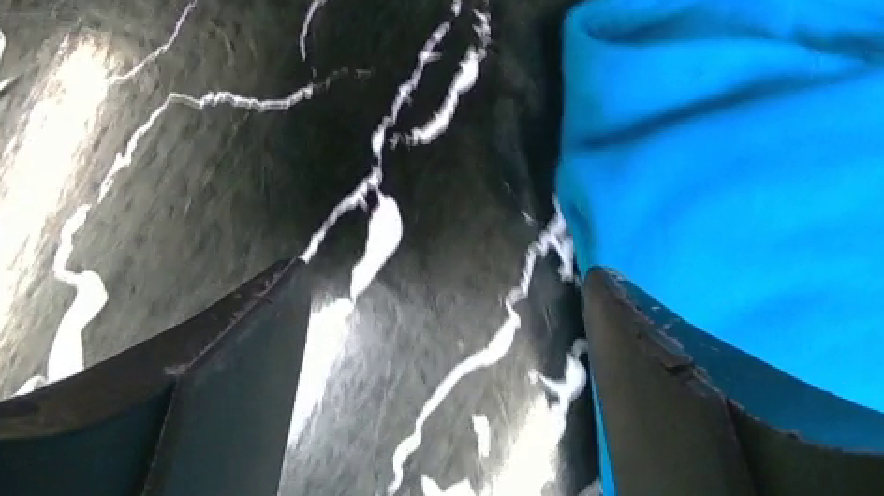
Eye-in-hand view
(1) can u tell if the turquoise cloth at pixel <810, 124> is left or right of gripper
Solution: Right
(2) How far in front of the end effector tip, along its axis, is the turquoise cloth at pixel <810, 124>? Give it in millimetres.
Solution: Around 53 mm
